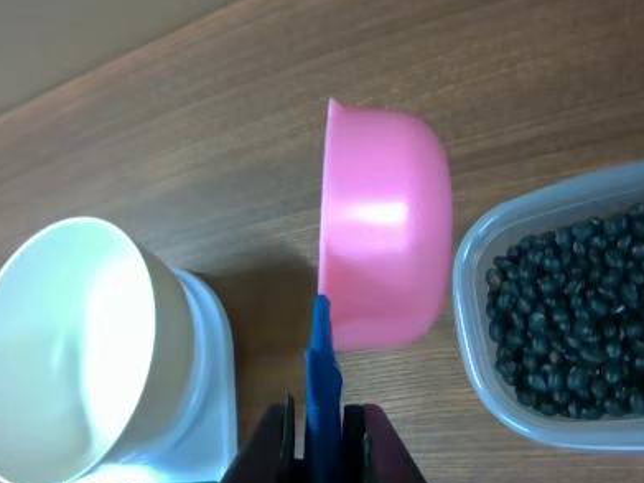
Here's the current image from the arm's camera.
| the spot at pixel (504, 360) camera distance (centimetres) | 25.9 |
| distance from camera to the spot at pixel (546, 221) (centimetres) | 26.5 |
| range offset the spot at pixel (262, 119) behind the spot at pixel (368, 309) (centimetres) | 31.5 |
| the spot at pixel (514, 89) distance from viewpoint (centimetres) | 35.4 |
